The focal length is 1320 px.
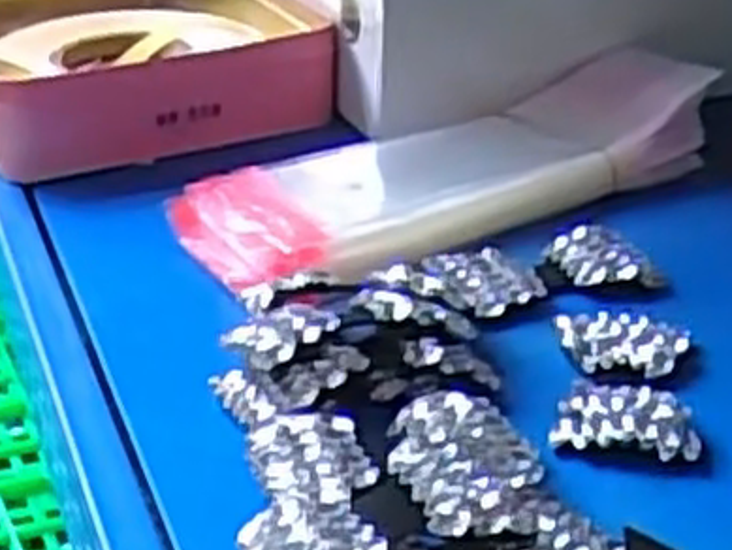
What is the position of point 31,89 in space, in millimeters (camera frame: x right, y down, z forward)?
(-169, -94, 649)

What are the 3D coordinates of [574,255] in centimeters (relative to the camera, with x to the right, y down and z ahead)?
(8.8, -0.9, 60.2)

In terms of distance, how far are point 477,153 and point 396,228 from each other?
7.9 centimetres

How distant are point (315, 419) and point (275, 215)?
149 millimetres

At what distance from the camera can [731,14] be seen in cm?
76.4

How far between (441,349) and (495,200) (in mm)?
139

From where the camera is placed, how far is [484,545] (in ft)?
1.391

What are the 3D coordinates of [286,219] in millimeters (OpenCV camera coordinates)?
(-36, -25, 586)

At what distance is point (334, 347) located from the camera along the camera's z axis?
49.8cm

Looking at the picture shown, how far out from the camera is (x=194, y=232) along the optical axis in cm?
60.9

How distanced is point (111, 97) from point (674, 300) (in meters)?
0.287

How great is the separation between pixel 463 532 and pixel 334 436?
0.192 feet

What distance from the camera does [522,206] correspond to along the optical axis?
645mm

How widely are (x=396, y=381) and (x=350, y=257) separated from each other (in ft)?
0.329

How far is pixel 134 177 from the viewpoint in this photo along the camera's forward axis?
2.236 ft

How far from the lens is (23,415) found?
70.5 cm

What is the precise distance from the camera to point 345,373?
491mm

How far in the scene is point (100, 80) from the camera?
661mm
